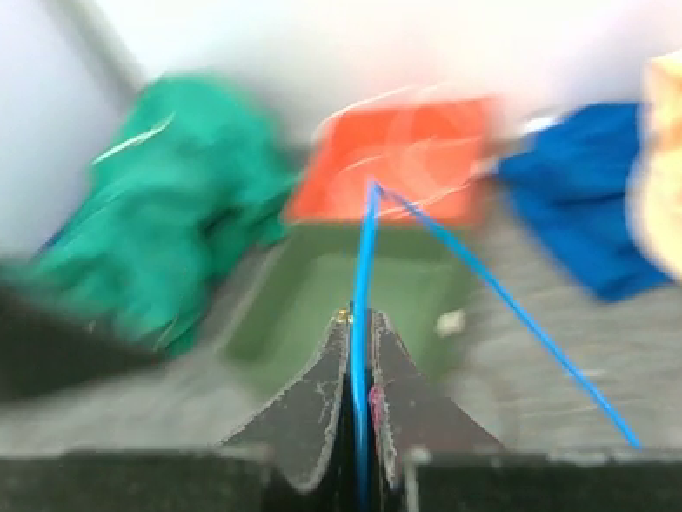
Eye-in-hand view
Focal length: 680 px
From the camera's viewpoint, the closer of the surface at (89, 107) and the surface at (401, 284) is the surface at (401, 284).
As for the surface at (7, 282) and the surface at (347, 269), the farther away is the surface at (347, 269).
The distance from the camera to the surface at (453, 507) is 33 mm.
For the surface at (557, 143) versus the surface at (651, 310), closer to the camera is the surface at (651, 310).
